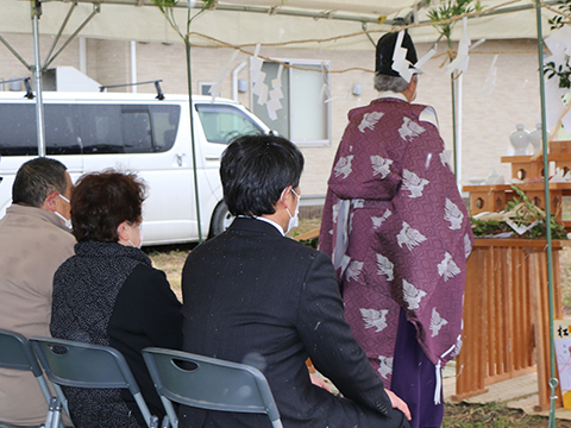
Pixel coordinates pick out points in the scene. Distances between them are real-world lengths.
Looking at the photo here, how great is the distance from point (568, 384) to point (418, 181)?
1355 millimetres

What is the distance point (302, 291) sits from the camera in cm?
189

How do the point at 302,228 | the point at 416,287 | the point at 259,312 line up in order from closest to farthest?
the point at 259,312 < the point at 416,287 < the point at 302,228

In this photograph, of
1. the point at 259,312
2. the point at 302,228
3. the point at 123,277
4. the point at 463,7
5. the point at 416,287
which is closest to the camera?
the point at 259,312

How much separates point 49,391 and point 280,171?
3.50 ft

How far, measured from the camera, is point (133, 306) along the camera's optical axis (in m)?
2.32

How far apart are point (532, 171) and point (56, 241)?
2.54m

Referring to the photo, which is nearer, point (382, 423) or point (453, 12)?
point (382, 423)

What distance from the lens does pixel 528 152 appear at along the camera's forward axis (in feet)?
14.6

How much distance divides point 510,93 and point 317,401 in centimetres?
1272

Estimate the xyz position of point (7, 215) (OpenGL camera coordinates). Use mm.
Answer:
(-916, -6, -2847)

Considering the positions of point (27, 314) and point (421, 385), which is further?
point (421, 385)

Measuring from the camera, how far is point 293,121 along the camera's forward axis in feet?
40.2

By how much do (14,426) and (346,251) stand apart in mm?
1445

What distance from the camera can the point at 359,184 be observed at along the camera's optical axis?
336cm

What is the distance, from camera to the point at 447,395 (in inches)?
169

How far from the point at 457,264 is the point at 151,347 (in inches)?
63.7

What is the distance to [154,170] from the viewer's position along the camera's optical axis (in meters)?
9.39

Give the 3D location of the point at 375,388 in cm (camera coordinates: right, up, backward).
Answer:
(22, -42, -207)

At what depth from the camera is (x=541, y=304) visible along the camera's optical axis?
3.96 m

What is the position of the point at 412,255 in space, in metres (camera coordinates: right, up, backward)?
(0.49, -0.16, -3.27)

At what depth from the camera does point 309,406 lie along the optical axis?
1993 mm

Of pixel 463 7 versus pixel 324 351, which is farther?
pixel 463 7
